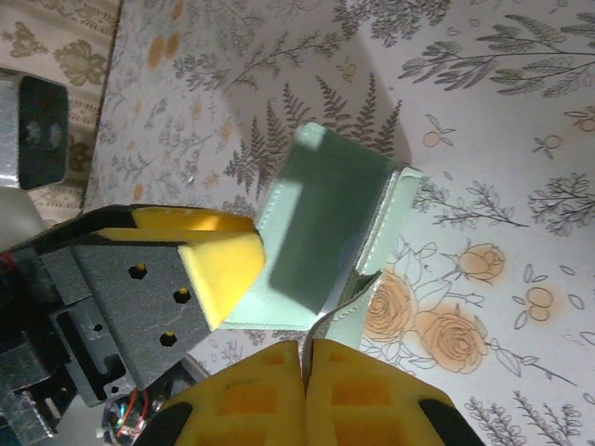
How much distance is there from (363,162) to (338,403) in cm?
12.6

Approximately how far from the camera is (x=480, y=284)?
0.531ft

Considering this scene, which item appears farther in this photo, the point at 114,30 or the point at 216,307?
the point at 114,30

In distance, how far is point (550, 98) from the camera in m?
0.150

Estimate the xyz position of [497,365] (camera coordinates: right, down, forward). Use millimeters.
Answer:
(85, 61, 154)

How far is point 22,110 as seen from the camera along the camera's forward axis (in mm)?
130

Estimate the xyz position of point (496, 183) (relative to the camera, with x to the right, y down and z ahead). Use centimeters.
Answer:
(8.8, -1.8, 16.1)

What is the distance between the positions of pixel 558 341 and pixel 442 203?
74 mm

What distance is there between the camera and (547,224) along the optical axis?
0.147 m

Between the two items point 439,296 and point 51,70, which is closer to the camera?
point 439,296

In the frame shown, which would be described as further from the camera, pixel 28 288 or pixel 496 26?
pixel 496 26

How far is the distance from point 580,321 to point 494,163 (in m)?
0.072

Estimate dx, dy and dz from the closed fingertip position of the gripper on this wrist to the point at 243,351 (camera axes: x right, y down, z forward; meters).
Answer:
(-0.043, 0.059, 0.172)

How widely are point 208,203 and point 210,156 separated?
41mm

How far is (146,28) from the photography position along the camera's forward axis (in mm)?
442

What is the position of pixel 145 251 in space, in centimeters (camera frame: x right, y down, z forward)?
(-5.3, 1.0, 12.4)

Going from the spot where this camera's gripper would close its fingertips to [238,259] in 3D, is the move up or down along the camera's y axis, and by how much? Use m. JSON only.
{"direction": "up", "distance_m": 0.021}

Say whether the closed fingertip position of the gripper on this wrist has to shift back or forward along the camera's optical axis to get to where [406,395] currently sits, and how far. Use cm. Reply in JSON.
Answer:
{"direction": "back", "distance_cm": 2.9}

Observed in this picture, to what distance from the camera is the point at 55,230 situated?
145 mm

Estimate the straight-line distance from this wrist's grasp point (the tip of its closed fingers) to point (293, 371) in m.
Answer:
0.020

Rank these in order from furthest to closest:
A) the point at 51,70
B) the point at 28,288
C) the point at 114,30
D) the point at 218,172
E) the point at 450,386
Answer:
1. the point at 114,30
2. the point at 51,70
3. the point at 218,172
4. the point at 450,386
5. the point at 28,288

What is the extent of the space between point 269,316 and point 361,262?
2.25 inches

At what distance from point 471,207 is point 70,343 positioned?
0.174 m

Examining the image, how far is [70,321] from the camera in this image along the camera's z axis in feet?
0.425

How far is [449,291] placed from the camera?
0.560 ft

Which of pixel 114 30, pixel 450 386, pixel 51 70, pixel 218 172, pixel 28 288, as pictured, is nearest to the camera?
pixel 28 288

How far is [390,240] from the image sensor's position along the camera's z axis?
0.562 feet
